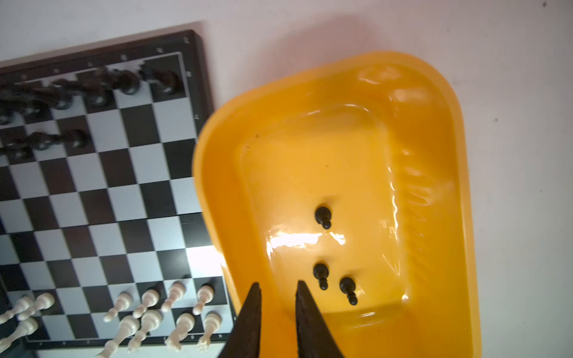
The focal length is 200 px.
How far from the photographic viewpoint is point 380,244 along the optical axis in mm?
195

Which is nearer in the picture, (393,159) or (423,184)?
(423,184)

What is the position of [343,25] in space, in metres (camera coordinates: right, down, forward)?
(0.056, -0.117, 0.165)

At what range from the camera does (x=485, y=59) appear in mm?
161

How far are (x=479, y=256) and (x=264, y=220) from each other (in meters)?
0.209

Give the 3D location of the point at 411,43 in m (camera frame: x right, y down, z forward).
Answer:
(0.111, -0.102, 0.163)

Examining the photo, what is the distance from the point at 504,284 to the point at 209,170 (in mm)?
293

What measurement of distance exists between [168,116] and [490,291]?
1.124 ft

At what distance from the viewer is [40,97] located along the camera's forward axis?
0.158 metres

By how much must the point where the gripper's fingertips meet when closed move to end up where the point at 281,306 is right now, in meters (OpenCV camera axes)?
(0.007, 0.078, 0.119)

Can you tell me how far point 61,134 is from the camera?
0.176 m

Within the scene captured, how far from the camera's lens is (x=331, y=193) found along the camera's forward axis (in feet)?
0.617

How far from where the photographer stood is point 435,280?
0.536 ft

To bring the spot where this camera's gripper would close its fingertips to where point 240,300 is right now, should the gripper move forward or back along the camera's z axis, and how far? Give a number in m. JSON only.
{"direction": "forward", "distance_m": 0.053}

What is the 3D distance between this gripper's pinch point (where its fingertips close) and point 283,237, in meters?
0.106

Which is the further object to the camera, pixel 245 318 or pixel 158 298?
pixel 158 298

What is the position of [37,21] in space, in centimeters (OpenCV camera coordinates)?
(-21.5, -13.3, 18.1)

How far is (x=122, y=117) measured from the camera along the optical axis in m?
0.176

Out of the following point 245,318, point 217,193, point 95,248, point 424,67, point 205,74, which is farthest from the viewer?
point 95,248

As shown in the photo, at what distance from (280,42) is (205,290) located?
22.6cm

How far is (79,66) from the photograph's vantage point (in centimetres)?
17.1

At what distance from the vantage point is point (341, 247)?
7.79 inches

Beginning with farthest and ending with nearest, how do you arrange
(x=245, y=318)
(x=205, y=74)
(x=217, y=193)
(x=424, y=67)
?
(x=205, y=74), (x=217, y=193), (x=424, y=67), (x=245, y=318)

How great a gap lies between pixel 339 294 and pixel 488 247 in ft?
0.478

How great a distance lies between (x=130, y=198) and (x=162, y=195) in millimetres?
32

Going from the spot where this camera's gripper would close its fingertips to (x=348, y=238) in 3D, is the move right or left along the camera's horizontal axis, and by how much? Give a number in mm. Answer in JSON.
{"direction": "right", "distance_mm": 71}
